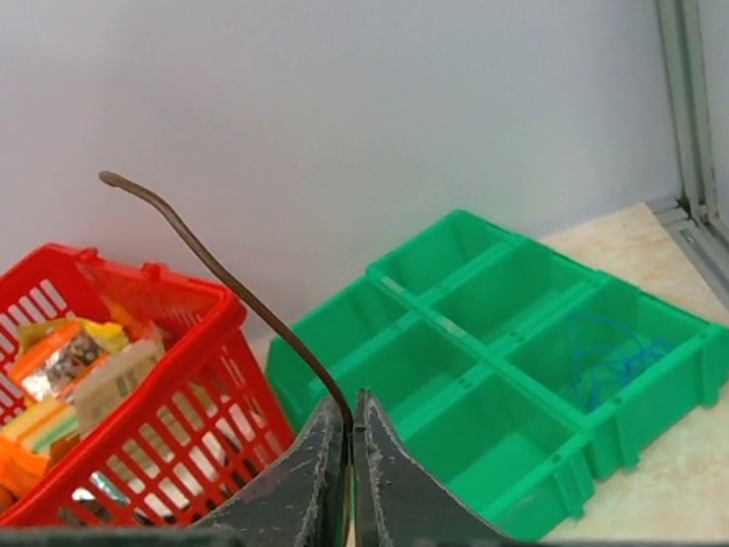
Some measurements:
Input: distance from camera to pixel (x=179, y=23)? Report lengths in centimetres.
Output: 68.6 centimetres
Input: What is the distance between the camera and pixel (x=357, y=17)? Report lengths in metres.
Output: 0.684 metres
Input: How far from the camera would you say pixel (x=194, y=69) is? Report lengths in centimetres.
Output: 71.1 centimetres
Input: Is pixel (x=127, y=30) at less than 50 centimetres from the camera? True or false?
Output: false
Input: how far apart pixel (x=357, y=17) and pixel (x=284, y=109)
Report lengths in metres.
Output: 0.126 metres
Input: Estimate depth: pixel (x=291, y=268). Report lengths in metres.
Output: 0.848 metres
